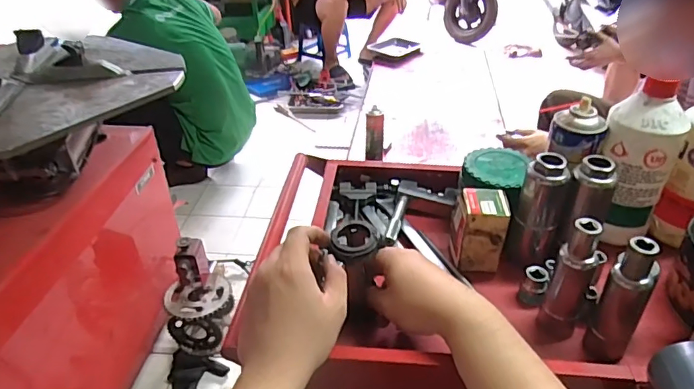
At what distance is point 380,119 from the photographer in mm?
1732

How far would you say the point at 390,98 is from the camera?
237.5cm

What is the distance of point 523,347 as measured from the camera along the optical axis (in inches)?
15.78

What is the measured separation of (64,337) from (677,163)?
1605mm

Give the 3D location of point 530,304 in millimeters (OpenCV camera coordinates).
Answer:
(215, 128, 572)

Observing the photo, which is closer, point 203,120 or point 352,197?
point 352,197

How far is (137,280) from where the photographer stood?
4.556 ft

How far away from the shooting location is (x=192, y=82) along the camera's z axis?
1.874m

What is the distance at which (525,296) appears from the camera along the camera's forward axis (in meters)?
0.576

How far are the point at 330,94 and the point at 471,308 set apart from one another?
2.481 meters

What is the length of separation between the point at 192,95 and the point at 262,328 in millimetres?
1626

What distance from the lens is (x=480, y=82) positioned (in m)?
2.470

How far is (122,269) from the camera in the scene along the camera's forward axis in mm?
1363

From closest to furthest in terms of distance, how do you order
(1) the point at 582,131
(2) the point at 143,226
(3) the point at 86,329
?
(1) the point at 582,131, (2) the point at 143,226, (3) the point at 86,329

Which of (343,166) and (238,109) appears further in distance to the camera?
(238,109)

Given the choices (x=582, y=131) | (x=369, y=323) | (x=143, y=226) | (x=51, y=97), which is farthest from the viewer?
(x=143, y=226)

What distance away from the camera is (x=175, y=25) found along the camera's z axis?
1.816m

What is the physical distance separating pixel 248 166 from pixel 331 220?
5.546 feet

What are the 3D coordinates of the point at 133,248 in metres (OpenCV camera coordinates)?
(-0.585, 0.149, 1.385)

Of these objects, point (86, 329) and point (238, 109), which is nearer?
point (86, 329)

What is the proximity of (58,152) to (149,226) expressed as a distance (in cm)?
45.3

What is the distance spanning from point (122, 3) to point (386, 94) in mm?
1178

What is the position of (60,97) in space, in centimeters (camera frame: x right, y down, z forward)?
(-57.7, -19.6, 102.0)
